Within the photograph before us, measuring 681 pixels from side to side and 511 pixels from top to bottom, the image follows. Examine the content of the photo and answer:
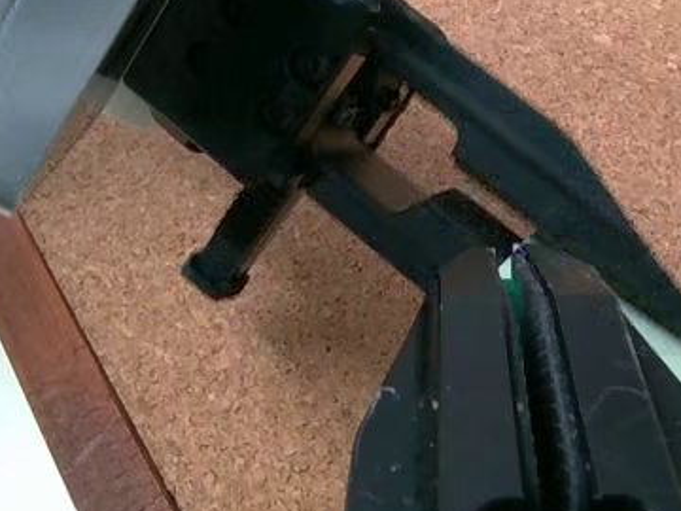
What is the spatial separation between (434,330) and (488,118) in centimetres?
6.1

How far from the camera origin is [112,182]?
0.758 feet

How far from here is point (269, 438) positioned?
0.176 meters

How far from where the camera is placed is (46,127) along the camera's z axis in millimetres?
79

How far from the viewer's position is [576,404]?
0.064 metres

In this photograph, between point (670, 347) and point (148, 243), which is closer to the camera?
point (670, 347)

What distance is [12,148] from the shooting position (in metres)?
0.080

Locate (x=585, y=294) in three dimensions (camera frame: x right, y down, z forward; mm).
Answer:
(26, 4, 76)

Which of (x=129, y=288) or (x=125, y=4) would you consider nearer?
(x=125, y=4)

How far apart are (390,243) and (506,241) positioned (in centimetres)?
2.1

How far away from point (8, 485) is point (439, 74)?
0.492 feet

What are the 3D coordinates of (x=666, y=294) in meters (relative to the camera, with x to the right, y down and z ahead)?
(0.056, 0.007, 0.123)

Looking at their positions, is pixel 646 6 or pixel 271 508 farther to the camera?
pixel 646 6

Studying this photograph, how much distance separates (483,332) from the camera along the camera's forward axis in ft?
0.239

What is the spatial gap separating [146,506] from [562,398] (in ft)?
0.429

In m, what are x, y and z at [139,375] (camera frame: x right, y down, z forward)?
(-0.049, 0.029, 0.193)

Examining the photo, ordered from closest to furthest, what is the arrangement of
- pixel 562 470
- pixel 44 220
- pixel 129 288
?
pixel 562 470 → pixel 129 288 → pixel 44 220

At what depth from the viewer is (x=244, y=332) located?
0.192 m

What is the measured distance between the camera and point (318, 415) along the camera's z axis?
0.176 meters

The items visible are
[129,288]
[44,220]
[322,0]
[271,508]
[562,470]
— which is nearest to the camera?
[562,470]

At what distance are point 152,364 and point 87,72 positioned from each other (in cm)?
12.7

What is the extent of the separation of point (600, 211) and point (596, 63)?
11.8 cm

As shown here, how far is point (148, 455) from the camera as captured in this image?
18.0cm
